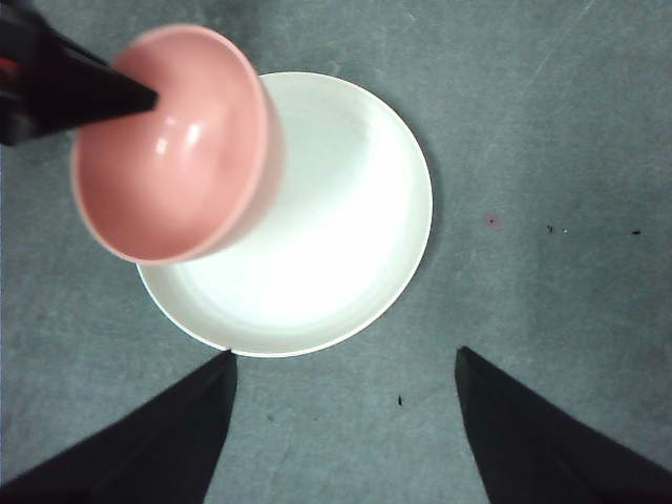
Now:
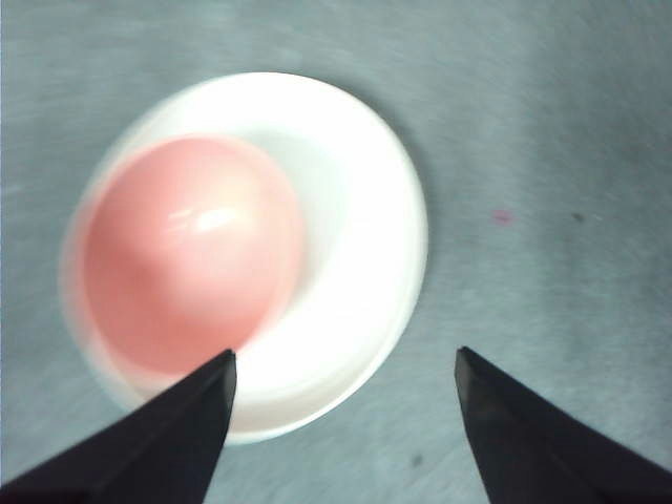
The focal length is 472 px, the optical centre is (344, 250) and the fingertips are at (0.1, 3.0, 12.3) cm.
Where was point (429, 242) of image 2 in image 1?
[431, 230]
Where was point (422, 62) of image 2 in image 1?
[443, 91]
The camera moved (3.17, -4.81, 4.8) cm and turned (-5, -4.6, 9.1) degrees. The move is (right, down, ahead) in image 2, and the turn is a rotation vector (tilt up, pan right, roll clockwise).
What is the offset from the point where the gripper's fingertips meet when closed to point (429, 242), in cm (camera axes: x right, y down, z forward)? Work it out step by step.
Same point in image 1: (431, 230)
Lens distortion: small
Without the rotation = (431, 230) rotated by (5, 4.6, -9.1) degrees = (464, 171)
Disparity in y = 171 − 242 = -71 px
Pixels from centre = 171 − 250 = -79 px
Depth = (focal length × move down − pixels from centre × move ahead) / disparity = (472 × (-4.81) − (-79) × 4.8) / (-71) = (-2270.32 − (-379.2)) / (-71) = -1891.12 / (-71) = 26.6 cm
Right of the camera = (x − centre x) × depth / focal length = (429 − 344) × 26.6 / 472 = 4.8 cm
Down from the camera = (y − centre y) × depth / focal length = (242 − 250) × 26.6 / 472 = -0.5 cm
From the fingertips = (right, down, depth) − fingertips = (4.8, -0.5, 26.6) − (0.1, 3.0, 12.3) = (4.7, -3.5, 14.3) cm
Would closing now pinch that exact spot? no
